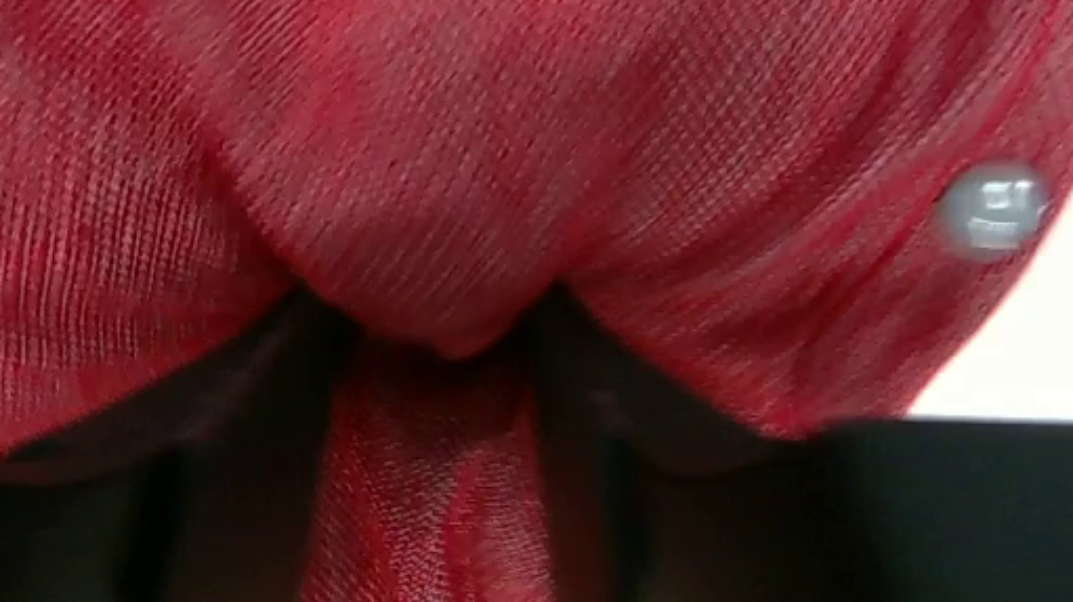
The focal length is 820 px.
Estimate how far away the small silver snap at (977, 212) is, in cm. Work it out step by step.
Physical size ≈ 2.1 cm
Edges: (937, 212), (1044, 212)
Size in the image = 1044 − 937 = 107 px
Distance from the camera = focal length × physical size ÷ size in the image = 820 × 2.1 ÷ 107 = 16.1 cm
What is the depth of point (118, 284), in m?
0.161
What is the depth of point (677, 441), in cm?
7.4
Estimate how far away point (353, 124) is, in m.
0.153
